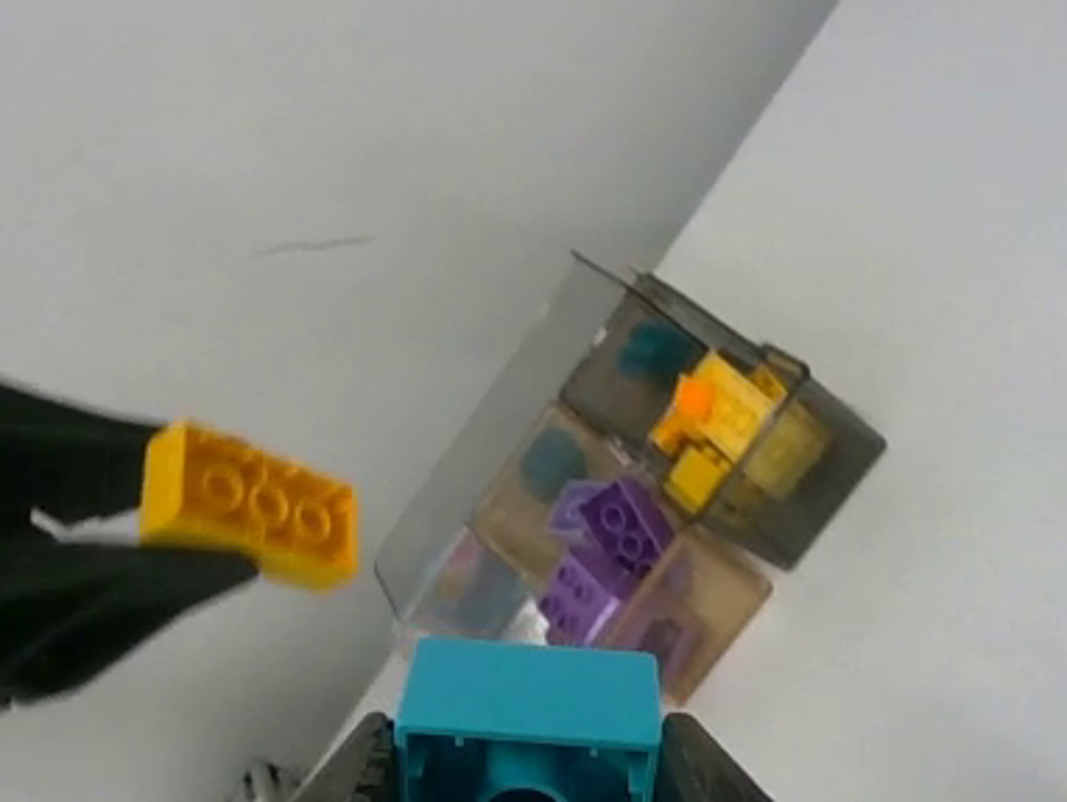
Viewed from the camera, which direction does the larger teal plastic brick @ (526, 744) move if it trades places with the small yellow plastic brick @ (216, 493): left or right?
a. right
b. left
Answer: b
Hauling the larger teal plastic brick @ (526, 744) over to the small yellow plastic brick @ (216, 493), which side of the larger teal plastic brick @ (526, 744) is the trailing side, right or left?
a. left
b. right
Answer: b
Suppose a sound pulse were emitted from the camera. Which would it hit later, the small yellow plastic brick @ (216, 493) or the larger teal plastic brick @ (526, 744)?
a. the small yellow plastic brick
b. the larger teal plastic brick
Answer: a
